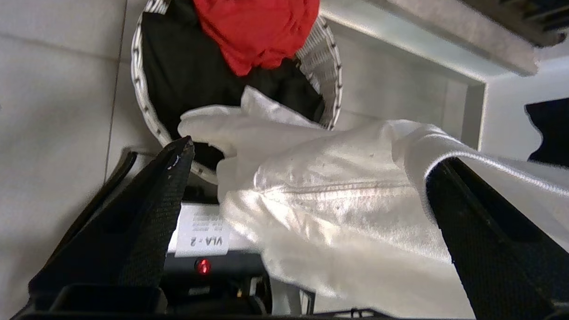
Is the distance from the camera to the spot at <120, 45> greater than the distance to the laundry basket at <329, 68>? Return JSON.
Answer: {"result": true}
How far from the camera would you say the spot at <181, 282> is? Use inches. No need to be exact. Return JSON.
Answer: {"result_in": 20}
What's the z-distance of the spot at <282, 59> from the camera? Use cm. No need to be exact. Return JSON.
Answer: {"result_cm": 56}
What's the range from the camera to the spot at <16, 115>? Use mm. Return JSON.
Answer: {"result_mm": 635}
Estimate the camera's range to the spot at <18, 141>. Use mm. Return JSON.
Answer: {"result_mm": 639}
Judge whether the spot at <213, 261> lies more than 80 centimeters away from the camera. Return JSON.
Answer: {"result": false}
